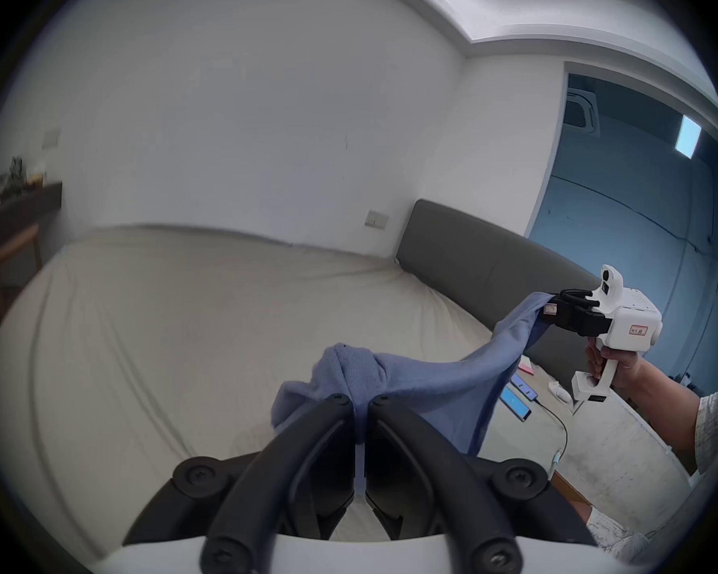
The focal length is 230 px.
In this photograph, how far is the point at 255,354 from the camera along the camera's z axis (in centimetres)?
46.5

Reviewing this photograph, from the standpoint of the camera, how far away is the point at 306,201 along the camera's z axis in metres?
1.193

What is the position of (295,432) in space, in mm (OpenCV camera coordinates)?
(-22, 51, 67)

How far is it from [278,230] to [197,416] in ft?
3.518

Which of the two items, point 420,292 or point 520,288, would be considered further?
point 420,292

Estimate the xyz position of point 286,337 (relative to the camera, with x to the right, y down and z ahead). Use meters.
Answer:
(-0.186, 0.129, 0.558)

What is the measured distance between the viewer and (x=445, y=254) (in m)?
1.287

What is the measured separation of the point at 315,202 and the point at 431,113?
1041 mm

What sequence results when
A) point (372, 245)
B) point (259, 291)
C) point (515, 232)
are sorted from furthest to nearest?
point (372, 245) → point (515, 232) → point (259, 291)

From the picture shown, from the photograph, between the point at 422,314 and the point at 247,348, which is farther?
the point at 422,314

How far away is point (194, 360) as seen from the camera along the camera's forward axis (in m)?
0.377

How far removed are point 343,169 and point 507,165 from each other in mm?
955

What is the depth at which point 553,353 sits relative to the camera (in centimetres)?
73.9

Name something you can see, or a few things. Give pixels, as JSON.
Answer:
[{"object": "cloth", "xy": [351, 376]}]

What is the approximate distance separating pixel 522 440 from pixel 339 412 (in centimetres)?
67.3

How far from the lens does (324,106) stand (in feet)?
3.112

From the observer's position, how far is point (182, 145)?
2.349ft

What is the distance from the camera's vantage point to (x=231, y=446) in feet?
0.867
